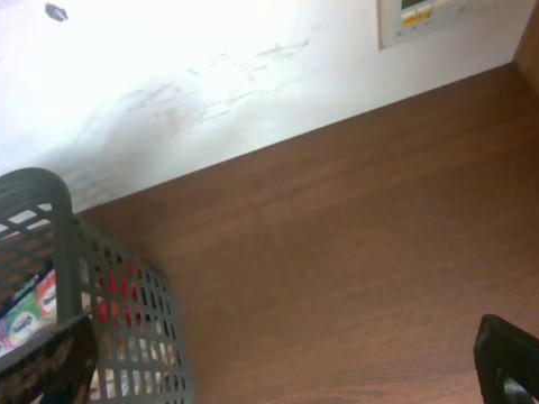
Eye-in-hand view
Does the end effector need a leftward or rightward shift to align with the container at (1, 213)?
Should be left.
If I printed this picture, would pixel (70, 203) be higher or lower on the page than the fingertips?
Pixel (70, 203) is higher in the picture.
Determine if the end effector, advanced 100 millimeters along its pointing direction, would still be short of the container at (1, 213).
yes
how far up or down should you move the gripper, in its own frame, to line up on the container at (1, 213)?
It's 103 millimeters down in the gripper's frame.
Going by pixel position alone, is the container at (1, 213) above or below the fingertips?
The container at (1, 213) appears above the fingertips in the picture.
